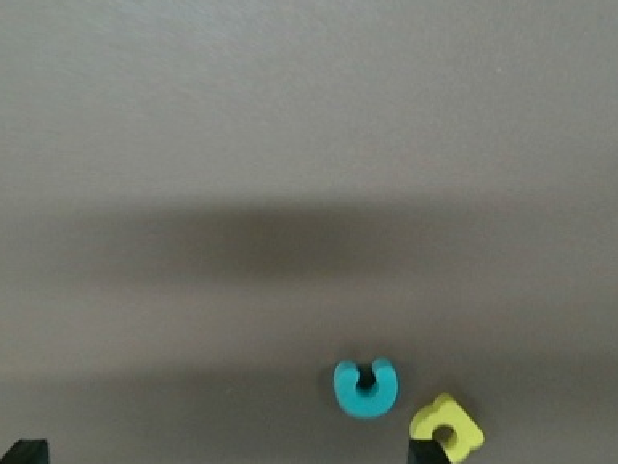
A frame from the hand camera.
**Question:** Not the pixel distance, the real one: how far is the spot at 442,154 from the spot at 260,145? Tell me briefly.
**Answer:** Measured point to point, the spot at 442,154 and the spot at 260,145 are 6.9 centimeters apart.

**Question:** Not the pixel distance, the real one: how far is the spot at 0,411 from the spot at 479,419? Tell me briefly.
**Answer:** Measured point to point, the spot at 0,411 and the spot at 479,419 are 19.6 centimeters apart.

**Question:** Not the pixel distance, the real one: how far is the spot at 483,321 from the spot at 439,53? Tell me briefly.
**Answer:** Measured point to point, the spot at 483,321 and the spot at 439,53 are 10.6 centimeters apart.

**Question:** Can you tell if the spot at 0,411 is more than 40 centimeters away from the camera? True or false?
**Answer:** False.

